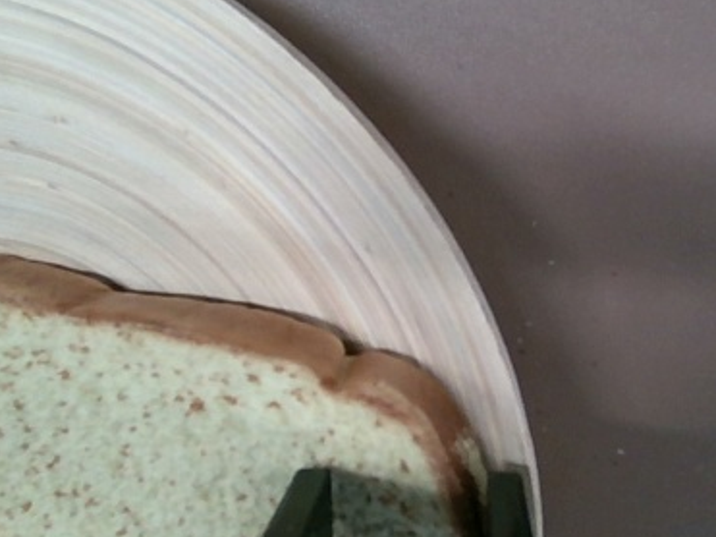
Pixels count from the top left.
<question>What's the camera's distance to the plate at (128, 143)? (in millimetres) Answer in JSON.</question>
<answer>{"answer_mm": 176}</answer>
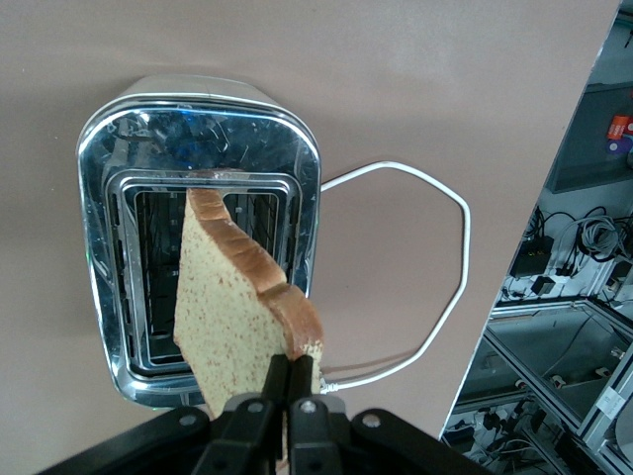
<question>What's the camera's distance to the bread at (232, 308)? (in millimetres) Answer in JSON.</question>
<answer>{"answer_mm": 186}</answer>
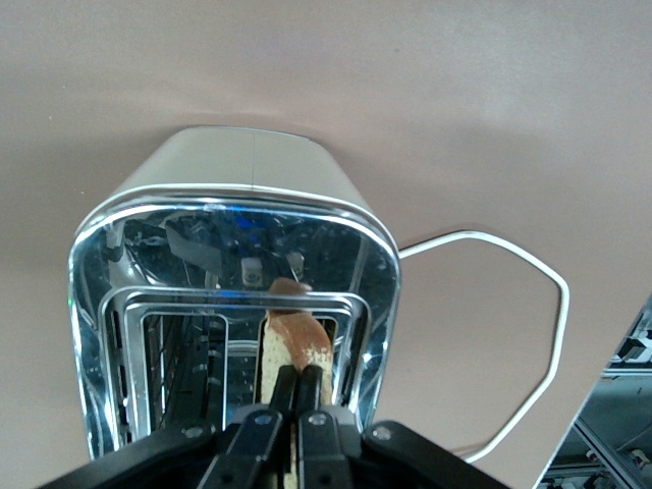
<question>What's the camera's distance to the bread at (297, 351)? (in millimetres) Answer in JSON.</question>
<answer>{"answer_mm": 156}</answer>
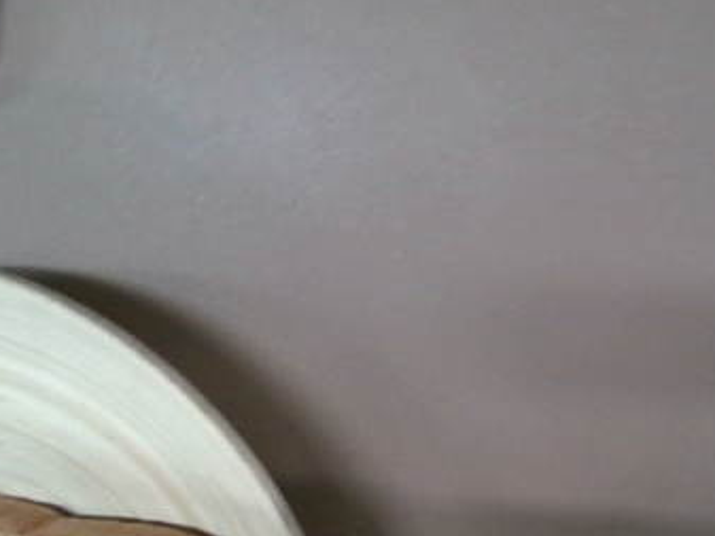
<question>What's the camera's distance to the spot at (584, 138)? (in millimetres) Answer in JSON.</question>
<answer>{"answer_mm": 249}</answer>
